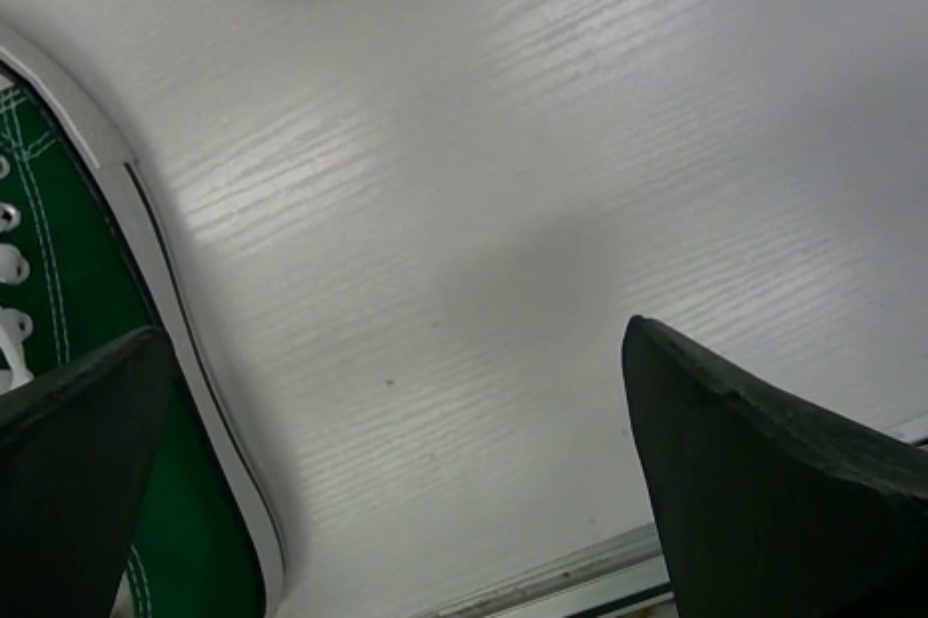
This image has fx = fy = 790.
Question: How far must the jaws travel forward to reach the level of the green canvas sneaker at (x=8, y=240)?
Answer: Roughly 79 mm ahead of the tips.

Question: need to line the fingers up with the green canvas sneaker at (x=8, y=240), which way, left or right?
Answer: Left!

